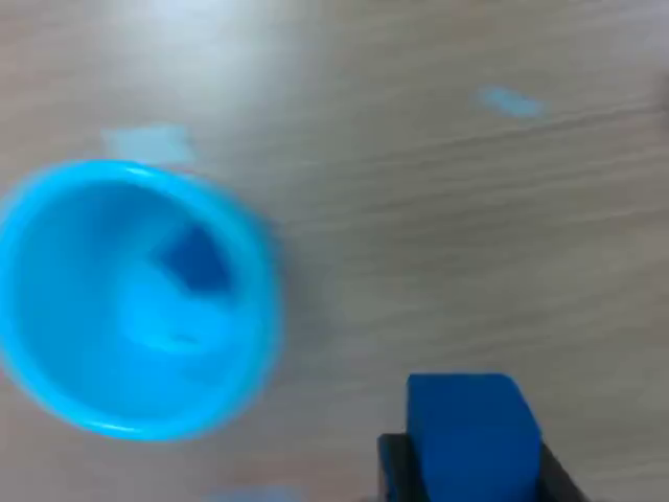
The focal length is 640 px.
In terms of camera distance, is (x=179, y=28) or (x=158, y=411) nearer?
(x=158, y=411)

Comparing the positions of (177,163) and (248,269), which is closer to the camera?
(248,269)

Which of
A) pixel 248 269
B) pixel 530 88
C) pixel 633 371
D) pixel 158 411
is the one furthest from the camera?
pixel 633 371

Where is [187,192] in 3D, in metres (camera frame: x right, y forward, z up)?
(-0.049, 0.215, 0.020)

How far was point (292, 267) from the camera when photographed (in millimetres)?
293

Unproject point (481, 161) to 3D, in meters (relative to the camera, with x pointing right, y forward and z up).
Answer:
(0.065, 0.280, 0.040)

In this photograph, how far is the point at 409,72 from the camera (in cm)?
27.4

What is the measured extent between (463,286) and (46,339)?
17.5 cm

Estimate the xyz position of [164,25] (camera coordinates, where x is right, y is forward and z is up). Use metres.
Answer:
(-0.072, 0.275, 0.097)

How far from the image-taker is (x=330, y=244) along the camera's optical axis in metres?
0.290

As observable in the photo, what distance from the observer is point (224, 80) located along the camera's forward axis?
0.278 meters

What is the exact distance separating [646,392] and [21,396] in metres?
0.294

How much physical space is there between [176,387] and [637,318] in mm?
204

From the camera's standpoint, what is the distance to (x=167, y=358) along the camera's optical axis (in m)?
0.289

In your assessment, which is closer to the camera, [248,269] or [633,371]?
[248,269]

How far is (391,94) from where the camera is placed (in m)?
0.276

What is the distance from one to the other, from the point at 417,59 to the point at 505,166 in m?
0.060

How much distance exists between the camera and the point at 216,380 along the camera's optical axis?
250 millimetres

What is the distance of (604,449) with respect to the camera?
0.303 m

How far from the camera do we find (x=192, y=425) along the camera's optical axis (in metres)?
0.229

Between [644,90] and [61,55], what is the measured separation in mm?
249

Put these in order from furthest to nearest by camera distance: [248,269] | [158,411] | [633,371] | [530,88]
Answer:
1. [633,371]
2. [530,88]
3. [158,411]
4. [248,269]

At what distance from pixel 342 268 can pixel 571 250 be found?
102 mm
